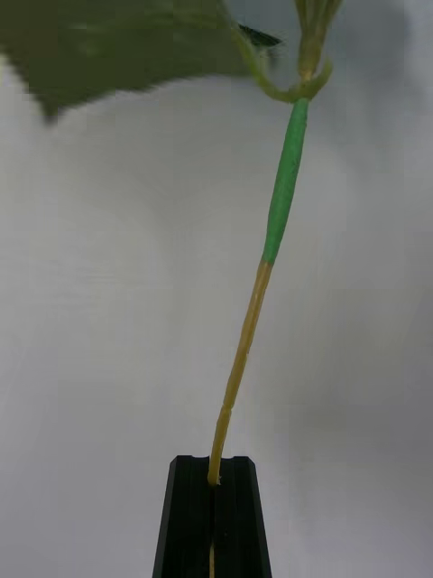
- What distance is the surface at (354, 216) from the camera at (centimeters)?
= 16.5
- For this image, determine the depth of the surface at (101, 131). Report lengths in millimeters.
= 171
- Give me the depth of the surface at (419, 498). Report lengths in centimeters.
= 17.9
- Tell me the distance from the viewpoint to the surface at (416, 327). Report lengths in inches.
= 6.6
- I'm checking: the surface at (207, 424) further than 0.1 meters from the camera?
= yes
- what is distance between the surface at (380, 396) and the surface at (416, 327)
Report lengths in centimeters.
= 3.9
